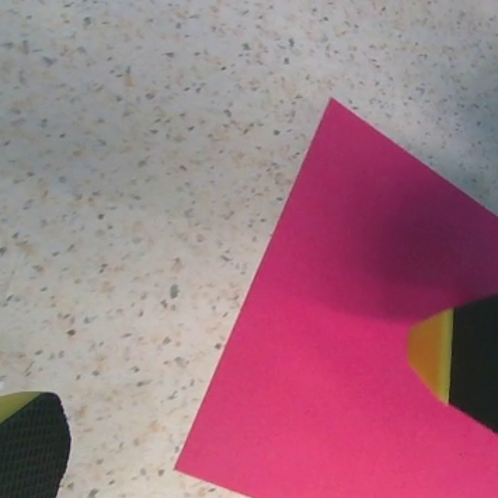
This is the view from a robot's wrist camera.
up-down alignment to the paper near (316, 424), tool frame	down by 12 cm
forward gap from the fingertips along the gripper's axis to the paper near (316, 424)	11 cm
